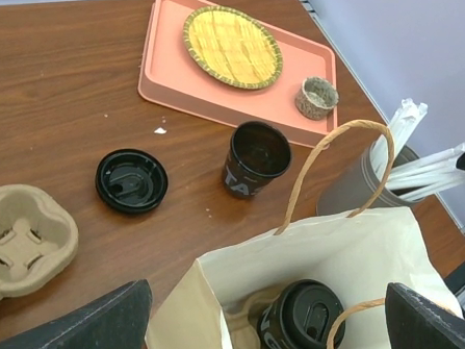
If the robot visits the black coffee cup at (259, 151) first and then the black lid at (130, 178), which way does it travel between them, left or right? left
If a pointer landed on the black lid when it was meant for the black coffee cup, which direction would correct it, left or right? right
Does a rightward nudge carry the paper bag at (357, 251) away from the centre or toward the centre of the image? away from the centre
